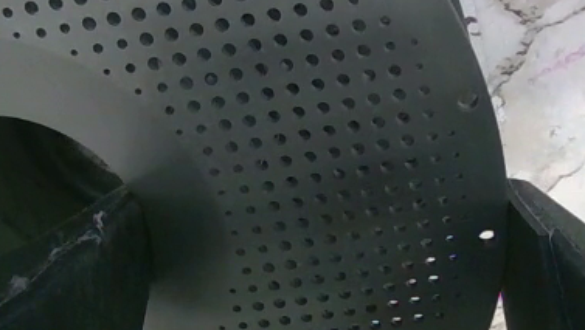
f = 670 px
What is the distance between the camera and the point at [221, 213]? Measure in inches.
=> 5.0 inches.
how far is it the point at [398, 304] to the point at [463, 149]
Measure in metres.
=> 0.034 metres.
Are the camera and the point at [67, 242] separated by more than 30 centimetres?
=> No.
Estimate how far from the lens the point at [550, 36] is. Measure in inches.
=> 7.3 inches.
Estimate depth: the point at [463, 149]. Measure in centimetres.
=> 11.5 centimetres.
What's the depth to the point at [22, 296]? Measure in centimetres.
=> 9.0 centimetres.
